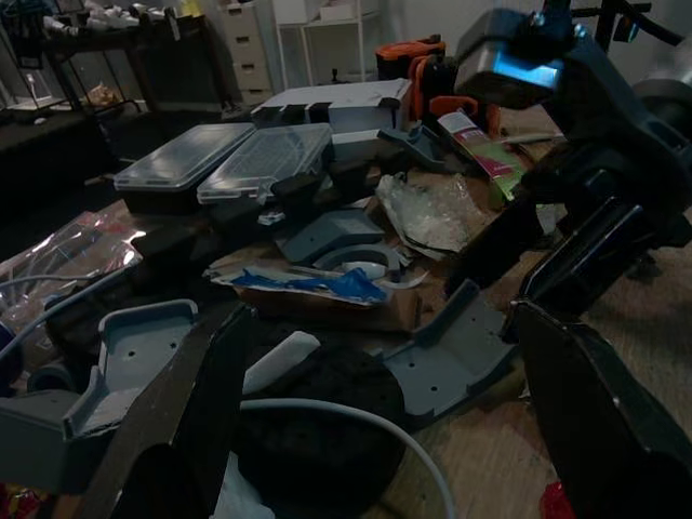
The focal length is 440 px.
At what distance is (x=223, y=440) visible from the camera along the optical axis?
0.082m

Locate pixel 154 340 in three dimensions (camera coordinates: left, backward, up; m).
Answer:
(0.101, -0.225, -0.043)

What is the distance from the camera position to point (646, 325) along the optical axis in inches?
9.65

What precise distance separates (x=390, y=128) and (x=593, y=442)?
1.467 feet

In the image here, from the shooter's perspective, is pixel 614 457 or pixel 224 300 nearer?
pixel 614 457

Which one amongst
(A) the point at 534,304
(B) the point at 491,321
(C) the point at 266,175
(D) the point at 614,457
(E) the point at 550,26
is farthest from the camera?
(C) the point at 266,175

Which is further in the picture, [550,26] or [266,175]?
[266,175]

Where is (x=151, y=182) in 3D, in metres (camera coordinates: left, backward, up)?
(0.190, -0.420, 0.070)

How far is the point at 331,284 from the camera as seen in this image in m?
0.281

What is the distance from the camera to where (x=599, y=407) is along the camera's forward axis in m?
0.072

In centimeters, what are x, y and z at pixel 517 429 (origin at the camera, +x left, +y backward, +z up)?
(-7.7, -20.6, -8.1)

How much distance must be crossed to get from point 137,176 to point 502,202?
0.340 metres

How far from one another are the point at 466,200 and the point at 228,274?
0.647 feet

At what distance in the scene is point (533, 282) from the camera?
19.1 cm

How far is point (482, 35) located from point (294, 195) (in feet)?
0.590

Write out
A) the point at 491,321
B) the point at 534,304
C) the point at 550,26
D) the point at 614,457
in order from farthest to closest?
the point at 491,321 > the point at 550,26 > the point at 534,304 > the point at 614,457

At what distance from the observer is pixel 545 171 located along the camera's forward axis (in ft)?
0.716

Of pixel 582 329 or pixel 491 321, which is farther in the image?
pixel 491 321

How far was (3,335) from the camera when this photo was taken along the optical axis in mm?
263

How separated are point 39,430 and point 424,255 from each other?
247mm

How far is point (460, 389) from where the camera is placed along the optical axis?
8.89 inches

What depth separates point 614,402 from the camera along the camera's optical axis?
69mm

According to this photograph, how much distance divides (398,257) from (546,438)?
0.235 m
